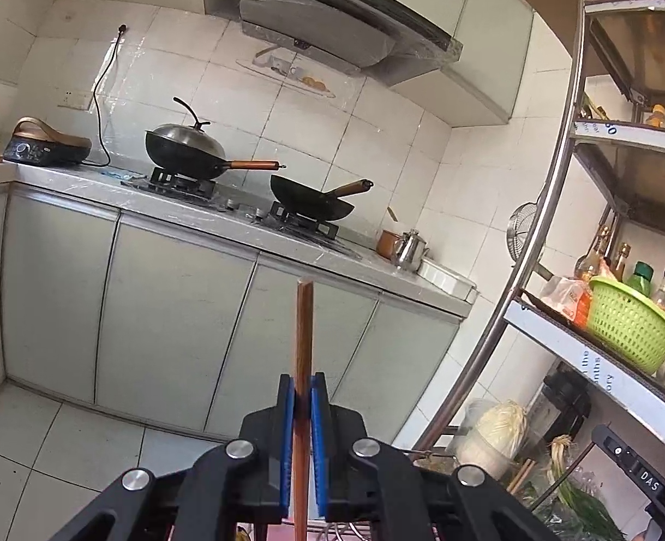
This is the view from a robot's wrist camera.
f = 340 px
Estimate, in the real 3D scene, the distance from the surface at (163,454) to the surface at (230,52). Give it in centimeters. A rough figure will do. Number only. 158
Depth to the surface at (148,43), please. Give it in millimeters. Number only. 1030
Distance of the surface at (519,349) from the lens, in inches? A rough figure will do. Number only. 36
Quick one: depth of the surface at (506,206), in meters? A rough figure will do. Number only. 1.14
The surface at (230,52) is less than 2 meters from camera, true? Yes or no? Yes.
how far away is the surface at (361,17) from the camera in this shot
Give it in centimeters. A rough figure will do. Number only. 92
